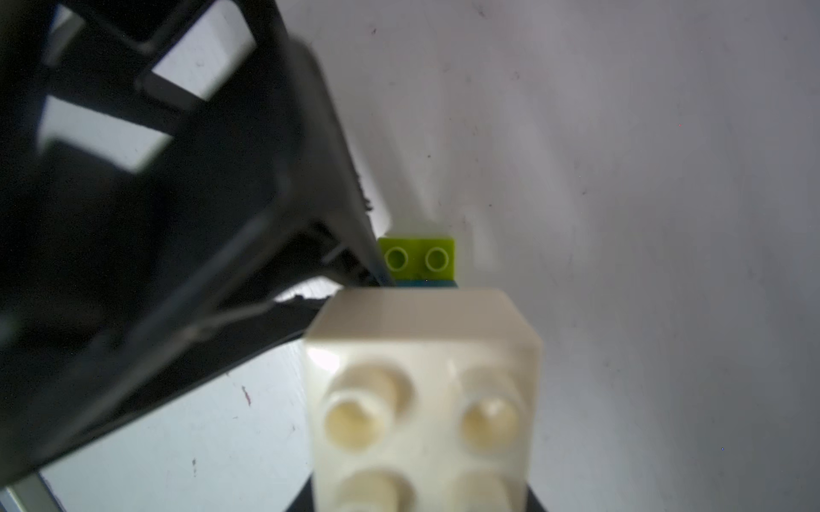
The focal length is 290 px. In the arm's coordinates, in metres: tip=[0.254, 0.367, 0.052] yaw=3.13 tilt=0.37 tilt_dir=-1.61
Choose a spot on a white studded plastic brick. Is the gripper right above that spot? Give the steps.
White studded plastic brick: at (448, 427)
Where the gripper would land: (410, 357)
Error right in the picture ≈ 0.006 m
Error up in the picture ≈ 0.025 m (as if seen from straight overhead; perspective puts the point's pixel below the landing spot)
Picture right, in the arm's axes = (cos(yaw), sin(yaw)) = (cos(3.13), sin(3.13)) = (-1.000, 0.012)
Picture up, in the arm's axes = (-sin(yaw), cos(yaw)) = (-0.012, -1.000)
Move = error right × picture right + error up × picture up = 0.006 × (-1.000, 0.012) + 0.025 × (-0.012, -1.000) = (-0.006, -0.025) m
Goal = tip + move = (0.254, 0.367) + (-0.006, -0.025) = (0.248, 0.342) m
Distance to move = √((-0.006)² + (-0.025)²) = 0.026 m
Lined up (within 0.02 m)? 0.026 ≥ 0.02, so no
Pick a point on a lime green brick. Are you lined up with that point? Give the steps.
Lime green brick: at (417, 258)
Where the gripper would land: (410, 357)
Error right in the picture ≈ 0.002 m
Error up in the picture ≈ 0.046 m
Picture right, in the arm's axes = (cos(yaw), sin(yaw)) = (cos(3.13), sin(3.13)) = (-1.000, 0.012)
Picture up, in the arm's axes = (-sin(yaw), cos(yaw)) = (-0.012, -1.000)
Move = error right × picture right + error up × picture up = 0.002 × (-1.000, 0.012) + 0.046 × (-0.012, -1.000) = (-0.003, -0.046) m
Goal = tip + move = (0.254, 0.367) + (-0.003, -0.046) = (0.251, 0.321) m
Distance to move = √((-0.003)² + (-0.046)²) = 0.046 m
Lined up (within 0.02 m)? 0.046 ≥ 0.02, so no
